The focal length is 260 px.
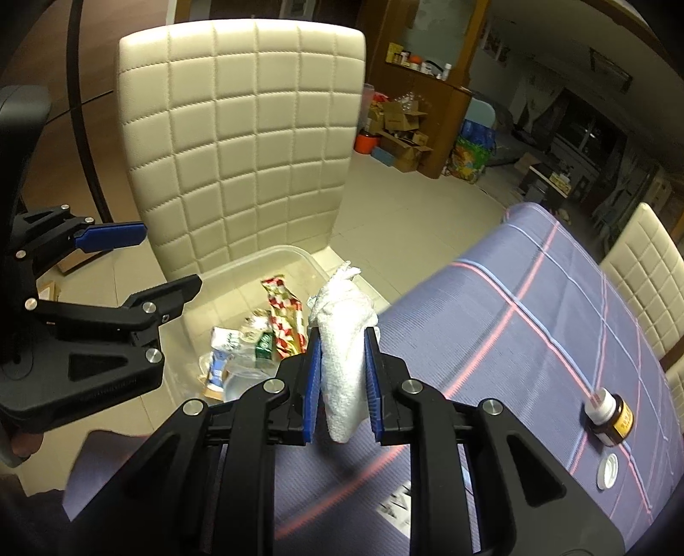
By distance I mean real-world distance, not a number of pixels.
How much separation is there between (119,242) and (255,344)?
0.298m

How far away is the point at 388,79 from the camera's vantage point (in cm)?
188.6

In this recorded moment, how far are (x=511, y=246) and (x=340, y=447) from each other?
306 mm

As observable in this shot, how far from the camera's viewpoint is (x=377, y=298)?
0.597 m

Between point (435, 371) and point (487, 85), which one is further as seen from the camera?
point (487, 85)

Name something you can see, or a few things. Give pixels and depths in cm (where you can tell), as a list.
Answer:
- loose white lid (607, 471)
- clear plastic bin (274, 257)
- crumpled white tissue wad (346, 342): 10.5 cm
- purple plaid cloth (513, 321): 20.6 cm

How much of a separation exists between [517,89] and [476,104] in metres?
3.548

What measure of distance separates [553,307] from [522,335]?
91mm

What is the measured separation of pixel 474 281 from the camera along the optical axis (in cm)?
23.1

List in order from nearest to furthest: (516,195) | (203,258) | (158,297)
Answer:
(158,297)
(203,258)
(516,195)

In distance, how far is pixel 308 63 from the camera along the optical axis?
0.298 metres

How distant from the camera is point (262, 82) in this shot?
0.934 feet

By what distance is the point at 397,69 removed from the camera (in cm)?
178.4

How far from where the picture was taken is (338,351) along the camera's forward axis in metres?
0.103

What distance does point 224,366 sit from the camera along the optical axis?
0.369 meters

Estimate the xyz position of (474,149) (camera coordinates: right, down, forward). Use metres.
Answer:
(1.240, -1.157, 2.032)

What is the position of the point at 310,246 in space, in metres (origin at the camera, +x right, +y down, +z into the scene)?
(-0.072, -0.063, 0.607)

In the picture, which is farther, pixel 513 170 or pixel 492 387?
pixel 513 170
